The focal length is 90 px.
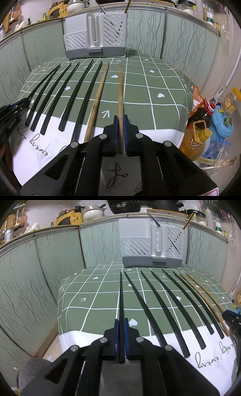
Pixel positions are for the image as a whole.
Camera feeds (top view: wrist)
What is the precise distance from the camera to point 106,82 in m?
0.191

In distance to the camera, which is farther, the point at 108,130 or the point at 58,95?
the point at 58,95

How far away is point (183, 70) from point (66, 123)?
71.6cm

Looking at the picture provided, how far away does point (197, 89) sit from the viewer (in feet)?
1.595

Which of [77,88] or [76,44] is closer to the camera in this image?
[77,88]

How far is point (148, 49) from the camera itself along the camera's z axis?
555 millimetres

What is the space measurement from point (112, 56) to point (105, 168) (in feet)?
1.033

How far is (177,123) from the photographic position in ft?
0.400

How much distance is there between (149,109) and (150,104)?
0.014m

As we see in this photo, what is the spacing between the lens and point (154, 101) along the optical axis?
155 mm

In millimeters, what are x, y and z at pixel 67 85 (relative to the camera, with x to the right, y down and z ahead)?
(-118, -25, 185)

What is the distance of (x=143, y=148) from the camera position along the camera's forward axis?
63mm

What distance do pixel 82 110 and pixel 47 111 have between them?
0.076 metres

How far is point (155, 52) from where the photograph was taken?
548 mm

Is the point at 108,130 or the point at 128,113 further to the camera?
the point at 128,113

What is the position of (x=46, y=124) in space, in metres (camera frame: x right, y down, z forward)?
(-0.119, 0.046, 0.111)

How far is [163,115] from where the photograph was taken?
5.20 inches
